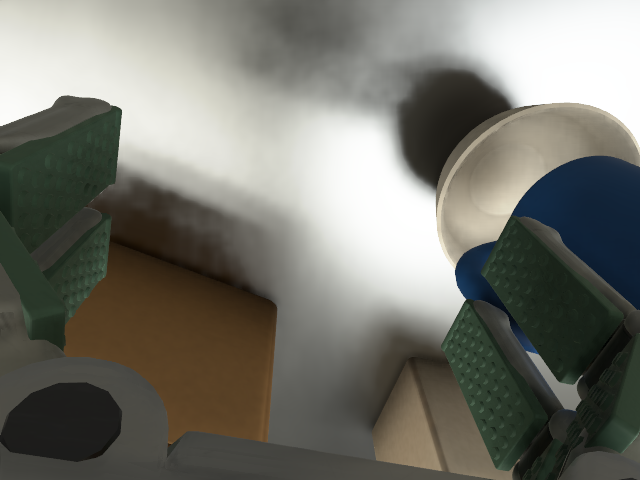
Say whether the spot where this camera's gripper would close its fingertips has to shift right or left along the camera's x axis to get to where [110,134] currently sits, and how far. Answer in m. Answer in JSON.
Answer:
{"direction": "left", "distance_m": 0.046}

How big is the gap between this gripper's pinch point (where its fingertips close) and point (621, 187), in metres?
0.118

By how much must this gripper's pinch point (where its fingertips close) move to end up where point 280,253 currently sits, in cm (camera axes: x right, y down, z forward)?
(-2.2, 0.7, 17.2)

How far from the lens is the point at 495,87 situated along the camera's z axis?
25.6cm

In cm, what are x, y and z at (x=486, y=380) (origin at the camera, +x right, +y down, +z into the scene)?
(4.5, 3.8, 12.2)

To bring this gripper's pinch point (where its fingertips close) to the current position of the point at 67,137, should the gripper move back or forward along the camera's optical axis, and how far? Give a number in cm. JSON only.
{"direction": "back", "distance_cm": 4.2}

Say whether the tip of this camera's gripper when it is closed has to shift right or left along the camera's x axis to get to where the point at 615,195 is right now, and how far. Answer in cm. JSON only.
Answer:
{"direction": "right", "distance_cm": 10.8}

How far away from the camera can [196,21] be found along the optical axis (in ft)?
0.770

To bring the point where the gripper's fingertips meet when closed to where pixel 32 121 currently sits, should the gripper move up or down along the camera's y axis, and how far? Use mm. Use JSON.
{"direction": "up", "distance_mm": 25}

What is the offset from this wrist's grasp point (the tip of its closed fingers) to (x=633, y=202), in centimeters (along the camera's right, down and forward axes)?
(11.0, -1.5, 2.3)

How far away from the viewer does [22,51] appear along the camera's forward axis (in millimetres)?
238

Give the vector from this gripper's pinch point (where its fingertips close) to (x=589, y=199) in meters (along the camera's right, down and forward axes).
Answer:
(0.102, -0.017, 0.035)

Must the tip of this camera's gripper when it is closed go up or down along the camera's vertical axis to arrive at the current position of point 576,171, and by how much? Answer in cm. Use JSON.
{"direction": "up", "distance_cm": 2.9}

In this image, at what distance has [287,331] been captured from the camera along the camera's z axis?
331 mm

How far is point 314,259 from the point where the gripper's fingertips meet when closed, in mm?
175

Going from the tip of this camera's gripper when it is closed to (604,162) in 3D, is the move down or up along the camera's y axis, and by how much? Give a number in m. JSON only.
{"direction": "up", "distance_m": 0.033}

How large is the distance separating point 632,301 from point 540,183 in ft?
0.217

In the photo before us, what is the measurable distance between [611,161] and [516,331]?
0.091 m

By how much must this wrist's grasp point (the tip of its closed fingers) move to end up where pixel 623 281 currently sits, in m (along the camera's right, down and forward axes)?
(0.098, 0.010, 0.010)

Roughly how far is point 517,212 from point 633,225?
0.049 metres
